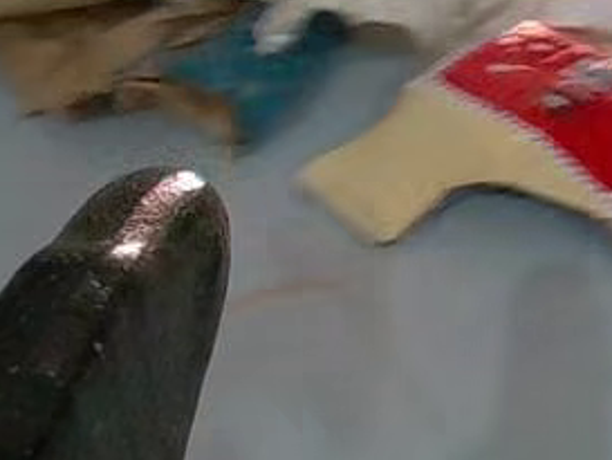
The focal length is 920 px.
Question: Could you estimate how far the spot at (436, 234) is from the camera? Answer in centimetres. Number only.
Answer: 24.7

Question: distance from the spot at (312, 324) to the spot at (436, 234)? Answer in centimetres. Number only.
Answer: 4.7

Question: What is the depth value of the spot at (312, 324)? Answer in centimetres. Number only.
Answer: 22.1

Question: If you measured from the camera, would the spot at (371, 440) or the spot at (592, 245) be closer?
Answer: spot at (371, 440)

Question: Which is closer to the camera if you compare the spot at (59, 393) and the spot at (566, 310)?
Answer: spot at (59, 393)

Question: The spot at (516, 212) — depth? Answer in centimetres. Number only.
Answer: 25.4

